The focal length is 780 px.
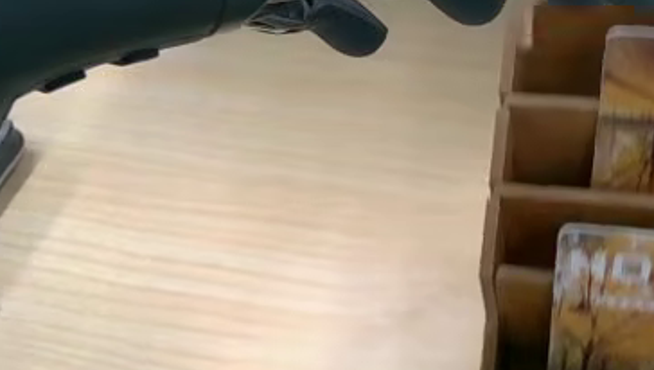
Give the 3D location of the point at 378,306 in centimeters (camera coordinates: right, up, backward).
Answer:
(2.1, -4.8, -31.1)

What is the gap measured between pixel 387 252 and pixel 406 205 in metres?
0.025

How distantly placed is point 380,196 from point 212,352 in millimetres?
95

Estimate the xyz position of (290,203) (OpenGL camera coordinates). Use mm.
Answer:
(-15, -8, -352)

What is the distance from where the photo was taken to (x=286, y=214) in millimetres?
349

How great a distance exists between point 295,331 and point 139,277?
7.6cm

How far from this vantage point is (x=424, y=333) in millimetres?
299

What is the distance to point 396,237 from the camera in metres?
0.328

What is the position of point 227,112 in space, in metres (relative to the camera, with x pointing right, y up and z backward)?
(-0.047, 0.036, -0.394)

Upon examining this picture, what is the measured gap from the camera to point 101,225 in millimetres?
367

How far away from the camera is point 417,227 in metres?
0.330

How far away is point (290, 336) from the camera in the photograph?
1.021ft

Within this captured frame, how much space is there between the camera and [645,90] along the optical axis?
0.189 metres

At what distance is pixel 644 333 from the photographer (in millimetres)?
186

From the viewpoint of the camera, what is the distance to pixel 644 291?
18.0cm
